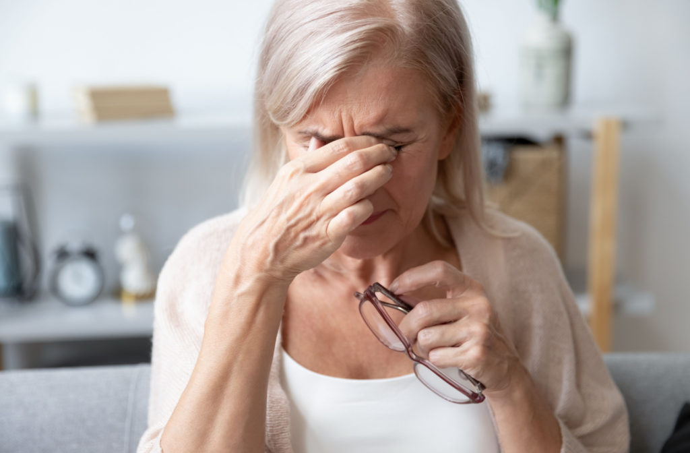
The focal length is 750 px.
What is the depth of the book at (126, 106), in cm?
226.2
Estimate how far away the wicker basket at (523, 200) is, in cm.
227.3
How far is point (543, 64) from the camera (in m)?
2.289
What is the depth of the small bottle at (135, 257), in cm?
243.2
